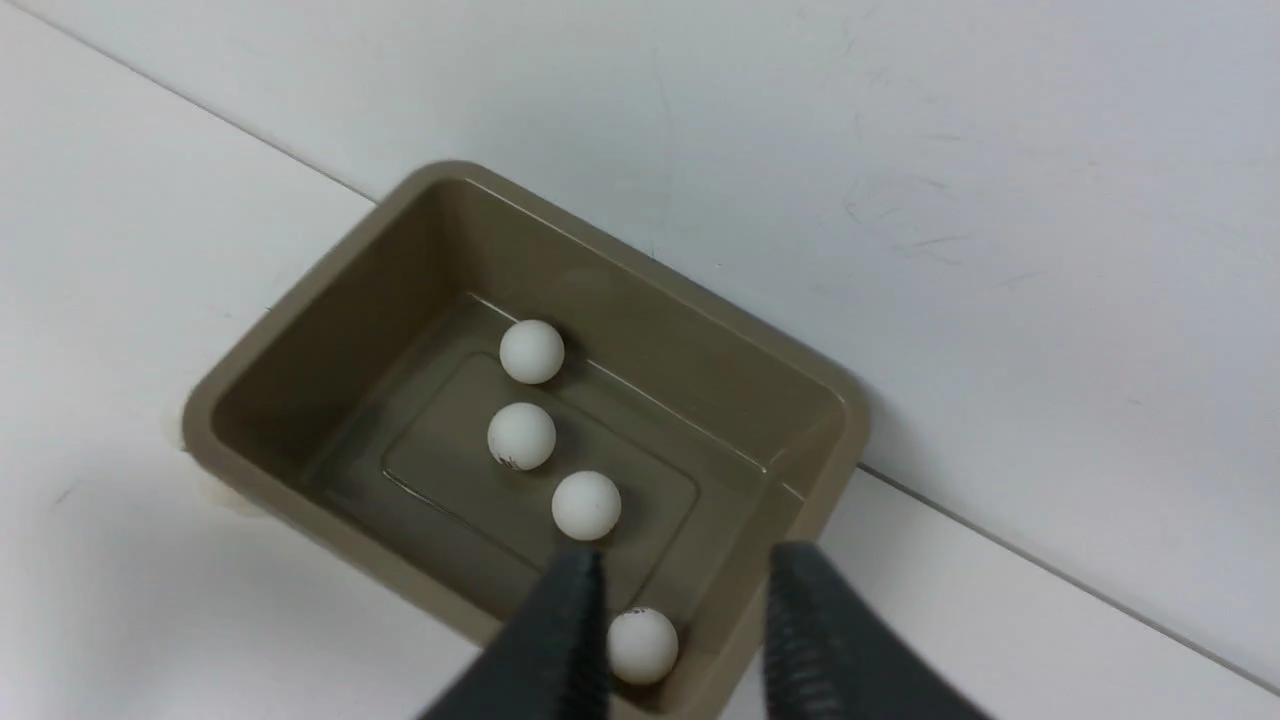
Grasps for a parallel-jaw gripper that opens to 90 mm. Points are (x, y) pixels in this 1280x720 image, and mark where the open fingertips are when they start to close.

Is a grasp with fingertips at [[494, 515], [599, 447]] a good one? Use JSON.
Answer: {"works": false, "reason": "slips"}

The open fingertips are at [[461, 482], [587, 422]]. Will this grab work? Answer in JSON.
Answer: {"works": true}

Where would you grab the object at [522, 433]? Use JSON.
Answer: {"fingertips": [[489, 479], [551, 413]]}

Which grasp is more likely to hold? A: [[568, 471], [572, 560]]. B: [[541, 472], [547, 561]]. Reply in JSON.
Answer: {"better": "A", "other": "slips"}

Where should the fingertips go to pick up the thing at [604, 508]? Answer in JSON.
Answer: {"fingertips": [[535, 506], [634, 522]]}

